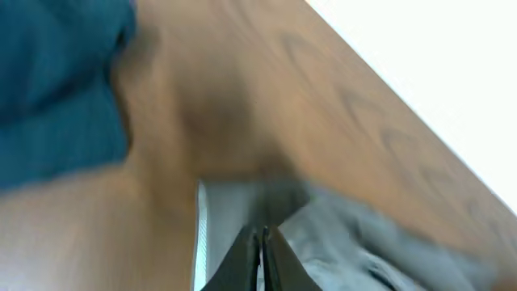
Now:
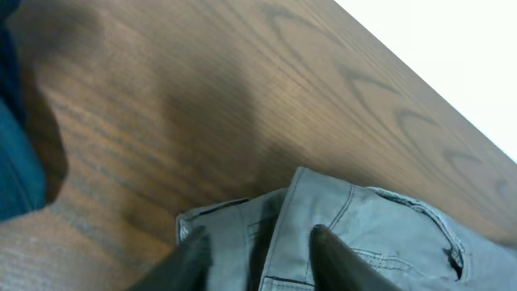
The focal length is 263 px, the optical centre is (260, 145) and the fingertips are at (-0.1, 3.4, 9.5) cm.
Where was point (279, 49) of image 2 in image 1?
[290, 69]
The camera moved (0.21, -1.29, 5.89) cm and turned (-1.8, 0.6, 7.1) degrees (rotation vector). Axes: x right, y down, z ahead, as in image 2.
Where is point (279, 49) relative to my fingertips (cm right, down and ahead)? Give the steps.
In image 1: (290, 69)
Lens distortion: small
With the camera's turn undone = (290, 69) rotated by (1.8, -0.6, -7.1) degrees = (277, 57)
Parallax in y = 57 − 49 = 8 px, too small to triangulate
Depth by eye ≈ 25.6 cm
Right of the camera = (x − centre x) × depth ÷ focal length = (279 − 260) × 25.6 ÷ 263 = 1.8 cm
Down from the camera = (y − centre y) × depth ÷ focal length = (49 − 145) × 25.6 ÷ 263 = -9.3 cm
Offset = (right, down, depth) − fingertips = (1.8, -9.3, 25.6) − (-0.1, 3.4, 9.5) = (1.9, -12.7, 16.1) cm
Would closing now pinch that exact spot? no
